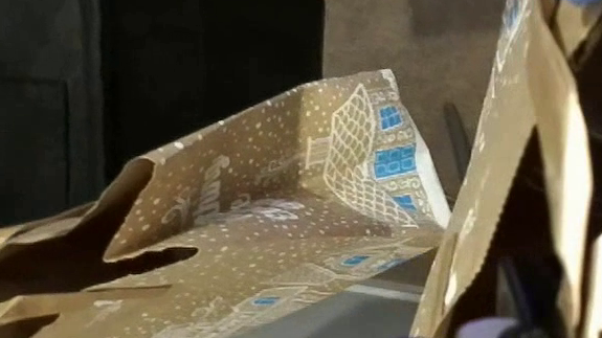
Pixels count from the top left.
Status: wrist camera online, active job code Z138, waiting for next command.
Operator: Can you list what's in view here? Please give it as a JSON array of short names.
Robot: ["brown paper bag with printed houses", "second brown paper piece at the right", "flat grey surface", "dark background panel"]
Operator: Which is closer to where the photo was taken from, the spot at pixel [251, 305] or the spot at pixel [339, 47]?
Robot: the spot at pixel [251, 305]
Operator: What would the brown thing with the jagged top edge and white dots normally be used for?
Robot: Carrying goods or shopping
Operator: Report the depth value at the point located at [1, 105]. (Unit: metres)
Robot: approx. 1.53 metres
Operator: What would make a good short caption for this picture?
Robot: Crumpled paper bag with a snowy house print
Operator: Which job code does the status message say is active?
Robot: The active job code is Z138.
